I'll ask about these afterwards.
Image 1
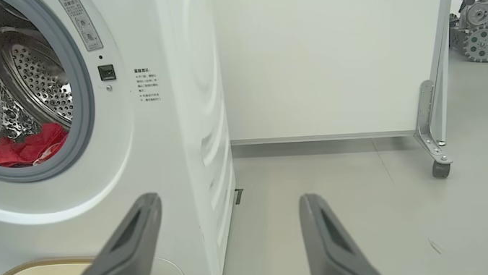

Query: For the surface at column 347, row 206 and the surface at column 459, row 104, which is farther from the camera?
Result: surface at column 459, row 104
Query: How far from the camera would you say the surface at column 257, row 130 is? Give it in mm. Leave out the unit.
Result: 1189
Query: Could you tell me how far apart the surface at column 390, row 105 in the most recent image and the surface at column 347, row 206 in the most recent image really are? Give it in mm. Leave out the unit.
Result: 373
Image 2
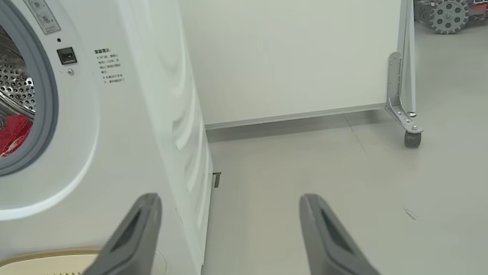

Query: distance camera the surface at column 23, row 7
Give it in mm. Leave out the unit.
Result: 469
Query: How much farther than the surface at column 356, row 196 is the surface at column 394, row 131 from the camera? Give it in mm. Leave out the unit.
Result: 292
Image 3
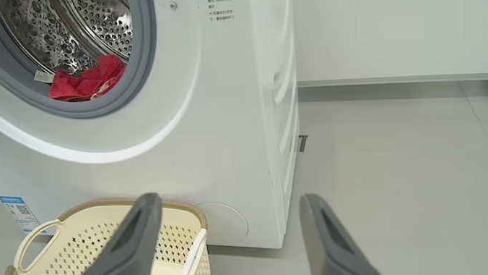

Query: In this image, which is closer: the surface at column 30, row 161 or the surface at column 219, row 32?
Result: surface at column 219, row 32
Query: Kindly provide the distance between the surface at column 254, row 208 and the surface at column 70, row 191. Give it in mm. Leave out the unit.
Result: 350
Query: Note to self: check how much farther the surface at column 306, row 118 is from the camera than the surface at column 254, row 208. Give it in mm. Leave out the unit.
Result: 539
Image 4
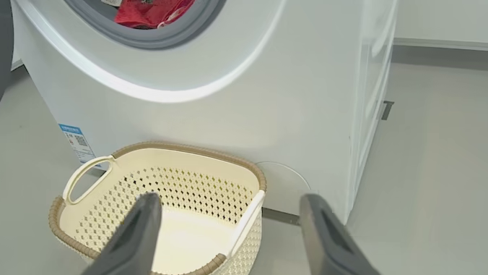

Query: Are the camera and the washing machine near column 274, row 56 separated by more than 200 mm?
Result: yes
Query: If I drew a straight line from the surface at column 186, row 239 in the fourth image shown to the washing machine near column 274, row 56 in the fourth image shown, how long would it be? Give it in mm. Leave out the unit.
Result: 353
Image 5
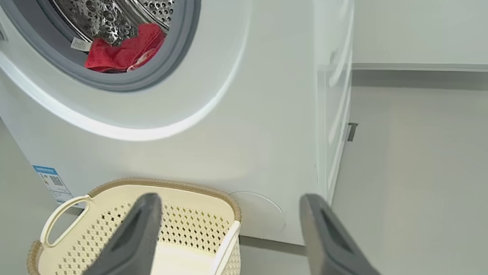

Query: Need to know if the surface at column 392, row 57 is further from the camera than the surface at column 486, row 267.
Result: yes
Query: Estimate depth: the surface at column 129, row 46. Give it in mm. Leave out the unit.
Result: 638
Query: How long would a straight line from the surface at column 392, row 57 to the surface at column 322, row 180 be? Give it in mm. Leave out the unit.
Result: 605
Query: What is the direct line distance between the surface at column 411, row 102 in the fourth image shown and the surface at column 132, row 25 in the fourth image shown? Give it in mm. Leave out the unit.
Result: 683
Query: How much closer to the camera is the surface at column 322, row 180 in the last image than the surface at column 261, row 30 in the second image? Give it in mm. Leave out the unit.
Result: 534
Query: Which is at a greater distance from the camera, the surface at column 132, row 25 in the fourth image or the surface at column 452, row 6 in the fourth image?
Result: surface at column 452, row 6 in the fourth image
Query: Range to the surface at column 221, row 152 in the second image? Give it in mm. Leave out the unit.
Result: 1226
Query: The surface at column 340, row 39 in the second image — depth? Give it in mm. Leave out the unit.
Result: 1112
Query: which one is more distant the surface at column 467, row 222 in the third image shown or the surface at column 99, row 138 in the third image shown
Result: surface at column 467, row 222 in the third image shown
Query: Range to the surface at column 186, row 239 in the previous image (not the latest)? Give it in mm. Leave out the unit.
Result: 626
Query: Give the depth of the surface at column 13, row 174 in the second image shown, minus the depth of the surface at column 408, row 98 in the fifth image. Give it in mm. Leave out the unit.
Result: -486
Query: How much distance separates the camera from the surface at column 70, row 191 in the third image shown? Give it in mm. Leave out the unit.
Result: 647
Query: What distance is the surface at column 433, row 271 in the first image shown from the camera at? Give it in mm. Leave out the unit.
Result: 730
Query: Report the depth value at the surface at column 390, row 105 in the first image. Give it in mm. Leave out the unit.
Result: 1158
